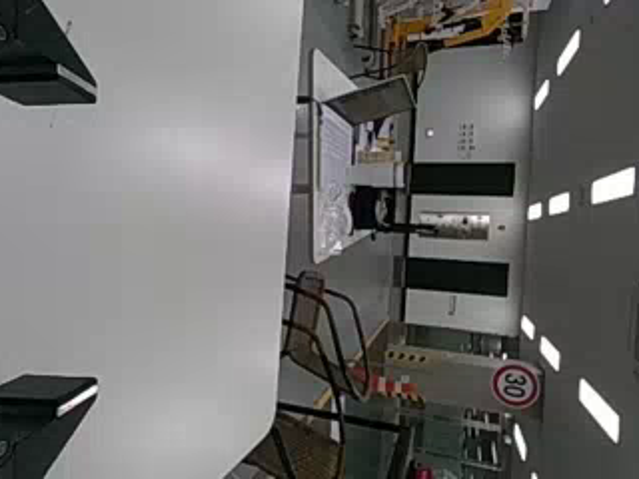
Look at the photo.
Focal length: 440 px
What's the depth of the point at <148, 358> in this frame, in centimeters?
41.3 centimeters

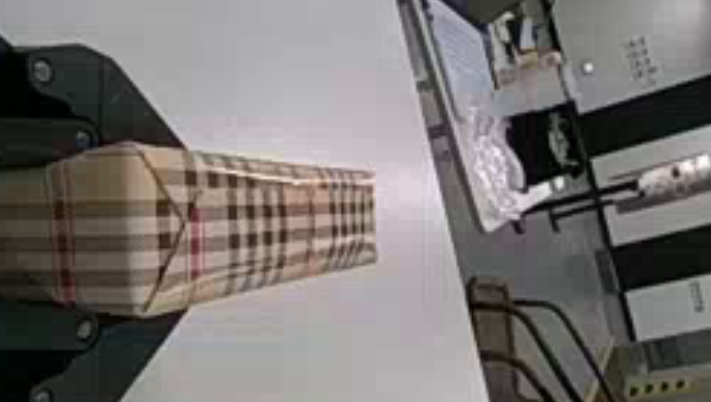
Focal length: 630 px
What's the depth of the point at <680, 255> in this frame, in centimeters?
884.1 centimeters

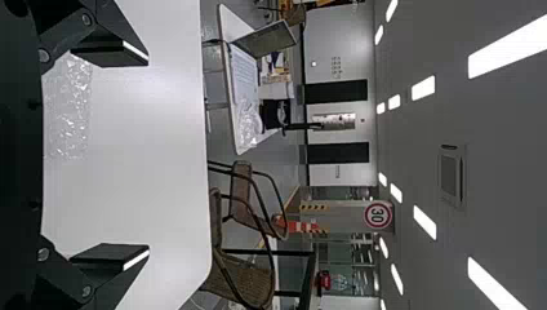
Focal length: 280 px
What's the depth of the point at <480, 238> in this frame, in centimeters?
314.0 centimeters

